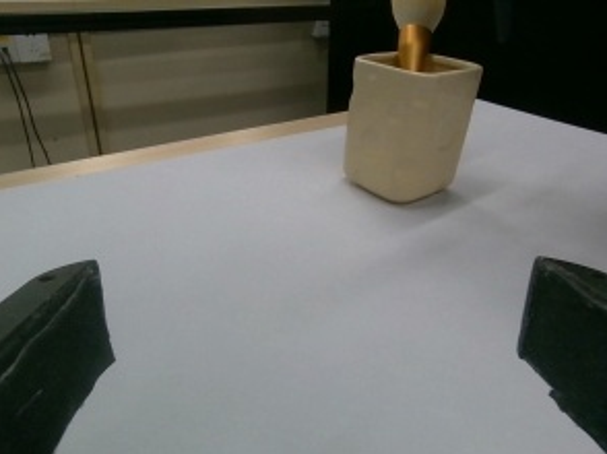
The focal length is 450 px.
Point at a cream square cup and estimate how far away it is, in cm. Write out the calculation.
Pixel: (409, 112)
Edges: (402, 200), (417, 73)
Size in pixels = sqrt((417 - 402)**2 + (200 - 73)**2) = 128 px
Real size ~ 10.0 cm
Depth = focal length * real size / size in pixels = 450 * 10.0 / 128 = 35.2 cm
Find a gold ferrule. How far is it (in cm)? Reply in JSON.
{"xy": [416, 36], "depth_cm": 37.5}
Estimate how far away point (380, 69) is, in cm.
34.1
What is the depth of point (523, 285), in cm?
29.1
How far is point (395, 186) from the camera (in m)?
0.37
